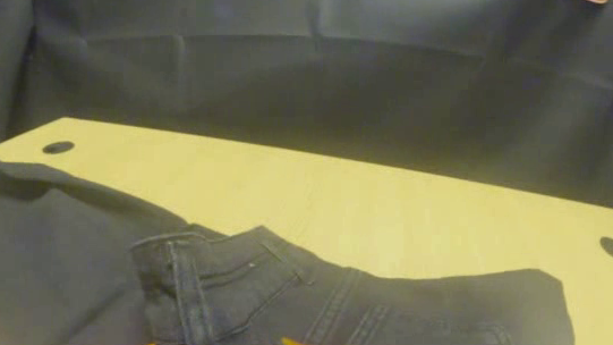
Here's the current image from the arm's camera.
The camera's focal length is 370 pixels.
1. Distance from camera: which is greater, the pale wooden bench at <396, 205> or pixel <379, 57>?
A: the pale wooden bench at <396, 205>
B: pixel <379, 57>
B
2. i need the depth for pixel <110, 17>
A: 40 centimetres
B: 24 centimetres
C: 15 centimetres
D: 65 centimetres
D
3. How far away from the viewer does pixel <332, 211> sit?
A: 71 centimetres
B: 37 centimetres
B
